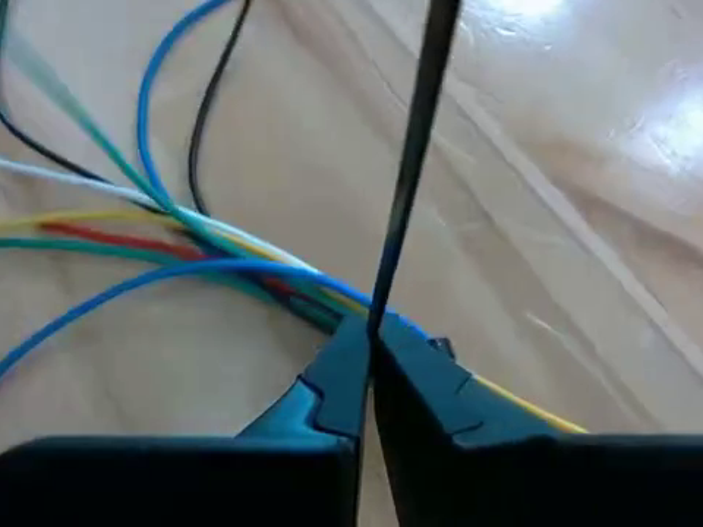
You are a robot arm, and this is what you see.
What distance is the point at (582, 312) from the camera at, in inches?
Roughly 5.6 in
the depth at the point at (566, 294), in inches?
Roughly 5.7 in
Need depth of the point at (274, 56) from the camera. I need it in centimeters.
Roughly 17.0 cm
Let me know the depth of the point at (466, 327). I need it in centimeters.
Roughly 13.8 cm
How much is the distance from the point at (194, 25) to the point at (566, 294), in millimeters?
Roughly 158 mm
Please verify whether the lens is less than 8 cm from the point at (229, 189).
Nope
